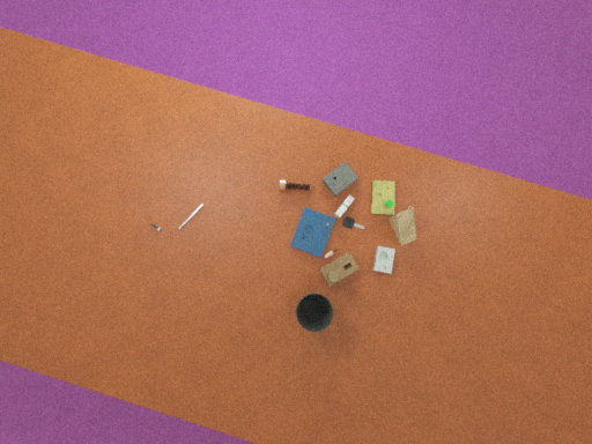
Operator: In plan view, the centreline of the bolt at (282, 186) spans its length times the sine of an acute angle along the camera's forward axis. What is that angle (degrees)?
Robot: 5
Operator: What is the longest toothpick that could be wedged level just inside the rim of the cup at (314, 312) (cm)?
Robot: 7.9
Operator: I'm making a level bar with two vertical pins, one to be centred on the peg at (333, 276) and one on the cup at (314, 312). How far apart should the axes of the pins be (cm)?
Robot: 8.8
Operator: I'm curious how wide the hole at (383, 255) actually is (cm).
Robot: 2.1
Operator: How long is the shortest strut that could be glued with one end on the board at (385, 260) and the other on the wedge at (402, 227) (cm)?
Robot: 2.1
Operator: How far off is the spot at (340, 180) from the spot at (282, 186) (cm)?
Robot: 14.5
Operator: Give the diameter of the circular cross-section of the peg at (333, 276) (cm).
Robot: 2.4
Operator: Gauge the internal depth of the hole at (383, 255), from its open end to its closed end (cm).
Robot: 0.7
